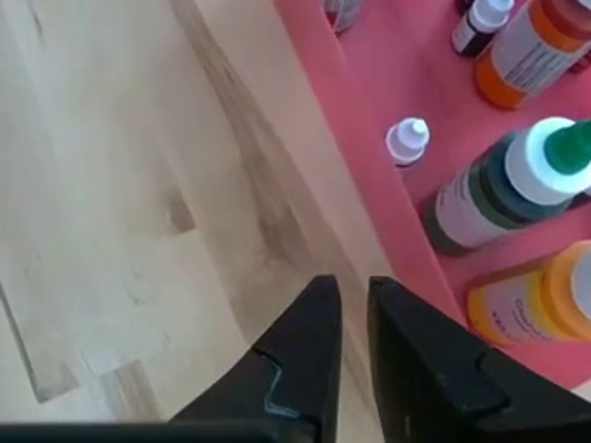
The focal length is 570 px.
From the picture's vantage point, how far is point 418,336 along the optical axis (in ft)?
0.267

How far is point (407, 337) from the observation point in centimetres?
8.1

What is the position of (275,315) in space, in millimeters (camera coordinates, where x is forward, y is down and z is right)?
(257, 42, -9)

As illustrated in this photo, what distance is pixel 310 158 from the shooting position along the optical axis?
276mm

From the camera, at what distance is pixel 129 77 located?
0.275 m

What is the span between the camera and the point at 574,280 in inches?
7.27

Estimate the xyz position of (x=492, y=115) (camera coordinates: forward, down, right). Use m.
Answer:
(0.292, -0.055, 0.103)

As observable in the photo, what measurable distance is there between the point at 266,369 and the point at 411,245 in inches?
6.12

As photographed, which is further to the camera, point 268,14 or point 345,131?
point 268,14

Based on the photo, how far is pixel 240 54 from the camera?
28.5cm

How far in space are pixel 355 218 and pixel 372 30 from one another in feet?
0.338

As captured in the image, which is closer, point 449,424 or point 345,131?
point 449,424

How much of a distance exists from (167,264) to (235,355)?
0.050 m

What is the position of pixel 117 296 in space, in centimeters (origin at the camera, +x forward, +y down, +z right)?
(25.1, 3.3, -7.8)

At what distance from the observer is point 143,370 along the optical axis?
245 millimetres

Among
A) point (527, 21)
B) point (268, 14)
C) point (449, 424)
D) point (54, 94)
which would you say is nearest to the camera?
point (449, 424)

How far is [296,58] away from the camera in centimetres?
28.8

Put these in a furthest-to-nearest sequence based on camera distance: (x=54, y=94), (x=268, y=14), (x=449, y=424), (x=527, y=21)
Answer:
(x=268, y=14), (x=54, y=94), (x=527, y=21), (x=449, y=424)

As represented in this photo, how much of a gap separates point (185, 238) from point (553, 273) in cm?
15.5

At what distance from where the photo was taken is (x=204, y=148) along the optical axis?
0.889 ft

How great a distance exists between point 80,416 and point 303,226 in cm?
12.5

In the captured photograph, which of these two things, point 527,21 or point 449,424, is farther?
point 527,21

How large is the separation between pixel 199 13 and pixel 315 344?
249mm
